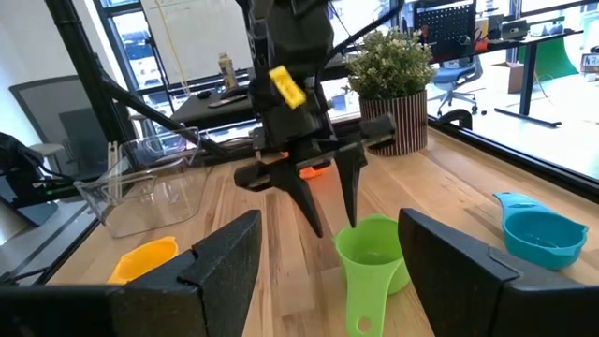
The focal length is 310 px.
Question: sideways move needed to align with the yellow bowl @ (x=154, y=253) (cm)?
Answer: 20.2 centimeters left

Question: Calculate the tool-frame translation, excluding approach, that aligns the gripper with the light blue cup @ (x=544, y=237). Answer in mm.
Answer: 237 millimeters right, 119 millimeters down

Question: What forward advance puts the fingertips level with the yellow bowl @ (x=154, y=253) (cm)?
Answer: 22.7 centimeters

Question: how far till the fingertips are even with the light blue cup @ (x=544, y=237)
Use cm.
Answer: 17.3 centimeters

